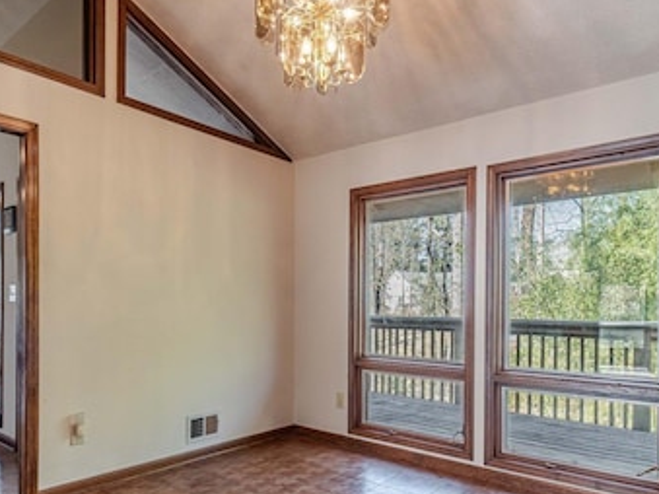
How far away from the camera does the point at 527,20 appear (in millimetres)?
3009

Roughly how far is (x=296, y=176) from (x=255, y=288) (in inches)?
45.2

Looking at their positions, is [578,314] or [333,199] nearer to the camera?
[578,314]

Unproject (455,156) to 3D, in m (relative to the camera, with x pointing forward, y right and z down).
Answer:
(3.82, 0.89, -0.62)

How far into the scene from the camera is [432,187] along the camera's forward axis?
13.0 feet

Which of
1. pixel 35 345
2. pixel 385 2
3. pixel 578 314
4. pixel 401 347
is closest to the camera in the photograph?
pixel 385 2

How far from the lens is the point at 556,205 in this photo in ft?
11.4

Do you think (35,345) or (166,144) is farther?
(166,144)

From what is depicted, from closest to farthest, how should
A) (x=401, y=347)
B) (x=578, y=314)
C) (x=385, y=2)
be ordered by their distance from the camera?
(x=385, y=2) < (x=578, y=314) < (x=401, y=347)

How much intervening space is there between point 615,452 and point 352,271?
2211 millimetres

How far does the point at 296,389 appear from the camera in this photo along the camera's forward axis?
4.56 m

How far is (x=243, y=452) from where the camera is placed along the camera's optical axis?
389 cm

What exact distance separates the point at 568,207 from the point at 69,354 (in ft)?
10.7

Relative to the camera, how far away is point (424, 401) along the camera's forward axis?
3.94 metres

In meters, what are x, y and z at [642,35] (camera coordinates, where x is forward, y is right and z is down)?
(2.92, 1.62, -1.07)

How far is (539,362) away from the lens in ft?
11.2

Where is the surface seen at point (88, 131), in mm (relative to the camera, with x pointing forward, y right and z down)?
(3215, -1519, -708)

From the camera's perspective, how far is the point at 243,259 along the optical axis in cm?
422

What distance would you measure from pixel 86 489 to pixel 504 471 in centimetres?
270

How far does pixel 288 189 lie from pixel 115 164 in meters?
1.73

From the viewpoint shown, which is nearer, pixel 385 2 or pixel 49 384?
pixel 385 2

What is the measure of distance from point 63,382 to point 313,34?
94.0 inches

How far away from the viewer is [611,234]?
128 inches
